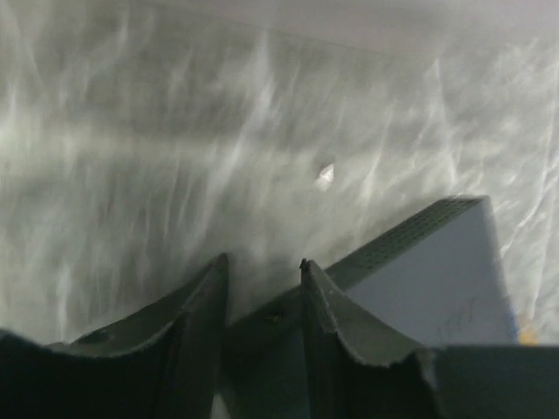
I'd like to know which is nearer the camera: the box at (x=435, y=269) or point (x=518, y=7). box at (x=435, y=269)
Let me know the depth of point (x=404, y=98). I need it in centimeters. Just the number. 20.6
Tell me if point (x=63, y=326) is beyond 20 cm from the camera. no
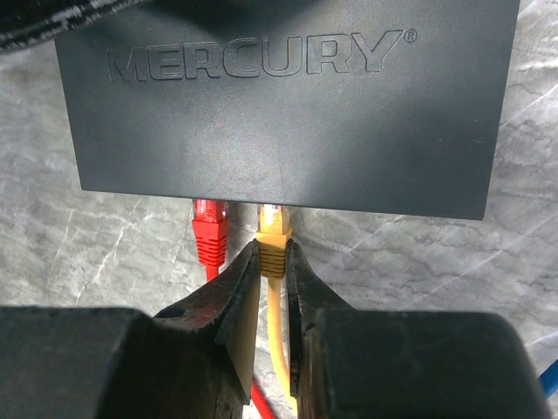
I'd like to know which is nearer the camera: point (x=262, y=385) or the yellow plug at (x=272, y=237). yellow plug at (x=272, y=237)
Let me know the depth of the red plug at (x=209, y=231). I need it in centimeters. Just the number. 14.9
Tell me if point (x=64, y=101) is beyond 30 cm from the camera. no
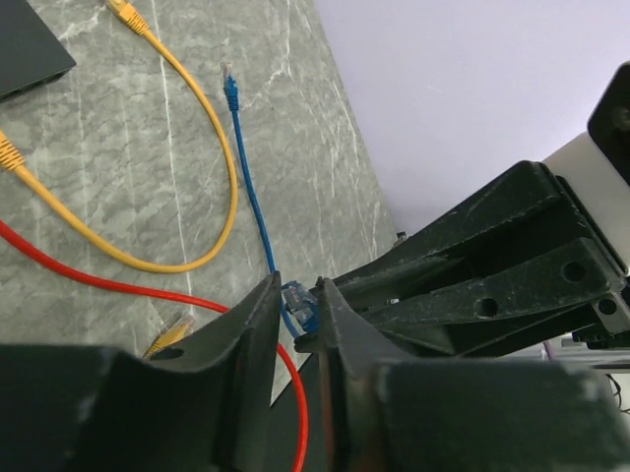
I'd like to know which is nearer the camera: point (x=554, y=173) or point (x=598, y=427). point (x=598, y=427)
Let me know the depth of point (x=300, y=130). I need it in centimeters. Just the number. 52.1
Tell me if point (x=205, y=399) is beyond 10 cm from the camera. no
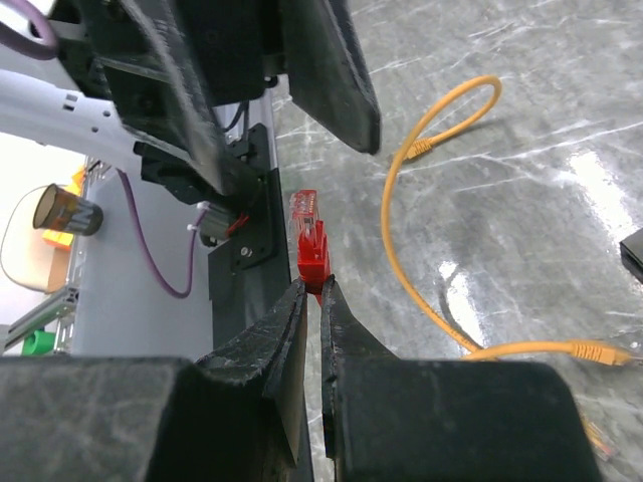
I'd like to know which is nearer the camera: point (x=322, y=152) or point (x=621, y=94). point (x=621, y=94)
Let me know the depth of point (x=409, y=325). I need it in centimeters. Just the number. 32.2
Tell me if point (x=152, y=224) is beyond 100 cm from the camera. no
